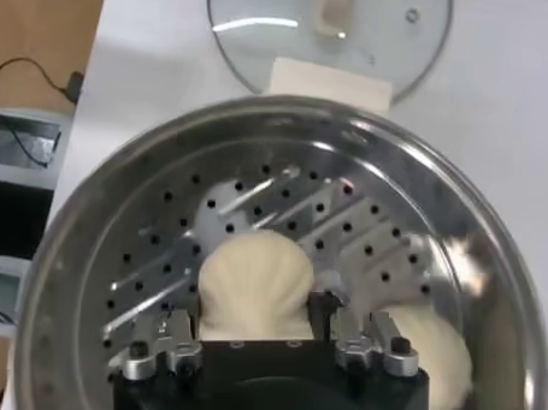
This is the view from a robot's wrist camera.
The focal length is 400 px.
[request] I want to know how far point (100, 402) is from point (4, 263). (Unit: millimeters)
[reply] 804
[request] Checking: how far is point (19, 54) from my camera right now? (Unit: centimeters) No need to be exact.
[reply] 120
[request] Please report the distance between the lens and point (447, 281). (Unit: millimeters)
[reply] 292
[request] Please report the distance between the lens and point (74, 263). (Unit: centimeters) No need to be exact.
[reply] 26
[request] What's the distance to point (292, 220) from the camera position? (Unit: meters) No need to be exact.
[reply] 0.30
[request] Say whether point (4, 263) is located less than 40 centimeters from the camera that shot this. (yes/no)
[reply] No
